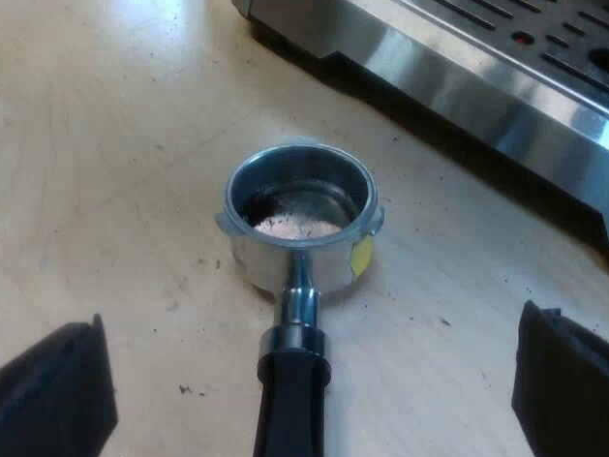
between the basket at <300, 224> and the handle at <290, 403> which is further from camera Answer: the basket
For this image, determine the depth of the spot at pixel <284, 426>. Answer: roughly 182 mm
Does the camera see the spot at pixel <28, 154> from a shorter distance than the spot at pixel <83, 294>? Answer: no
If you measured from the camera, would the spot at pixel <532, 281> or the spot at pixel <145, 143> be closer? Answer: the spot at pixel <532, 281>
